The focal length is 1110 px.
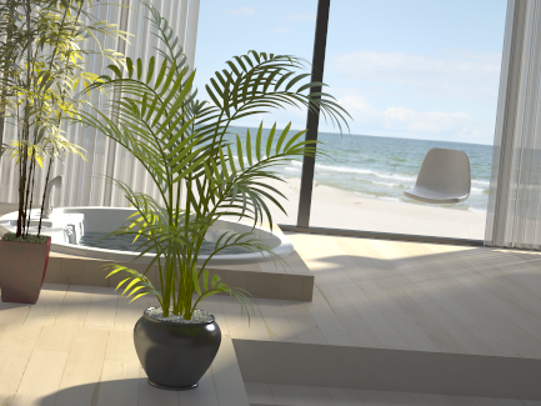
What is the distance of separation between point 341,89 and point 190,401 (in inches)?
565

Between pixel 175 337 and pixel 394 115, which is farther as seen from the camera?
pixel 394 115

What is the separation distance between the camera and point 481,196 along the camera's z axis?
700 inches

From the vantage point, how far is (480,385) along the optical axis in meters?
4.67

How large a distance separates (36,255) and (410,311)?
5.91 feet

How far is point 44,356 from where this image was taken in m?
4.03

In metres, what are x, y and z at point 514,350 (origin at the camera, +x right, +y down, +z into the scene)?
(1.04, 0.62, 4.80)

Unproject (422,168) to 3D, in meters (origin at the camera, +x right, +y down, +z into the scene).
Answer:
(1.01, -0.23, 7.33)

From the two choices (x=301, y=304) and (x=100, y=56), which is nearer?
(x=301, y=304)

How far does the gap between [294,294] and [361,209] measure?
12.7m

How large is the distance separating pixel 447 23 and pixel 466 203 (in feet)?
9.51

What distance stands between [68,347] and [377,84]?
13974mm

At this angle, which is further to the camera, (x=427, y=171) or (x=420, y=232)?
(x=420, y=232)

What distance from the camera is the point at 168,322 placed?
371cm

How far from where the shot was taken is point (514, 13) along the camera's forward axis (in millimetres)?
7390

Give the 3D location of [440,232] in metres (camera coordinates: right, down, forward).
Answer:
(2.73, 0.47, 17.91)

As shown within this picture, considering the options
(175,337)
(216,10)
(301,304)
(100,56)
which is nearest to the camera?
(175,337)

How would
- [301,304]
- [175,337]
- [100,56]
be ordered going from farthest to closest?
[100,56] → [301,304] → [175,337]

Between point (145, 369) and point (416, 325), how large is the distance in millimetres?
1696

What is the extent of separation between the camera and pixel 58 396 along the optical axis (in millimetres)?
3598

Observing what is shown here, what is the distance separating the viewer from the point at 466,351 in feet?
15.4

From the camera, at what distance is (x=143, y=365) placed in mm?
3792

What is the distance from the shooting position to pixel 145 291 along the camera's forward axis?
372cm
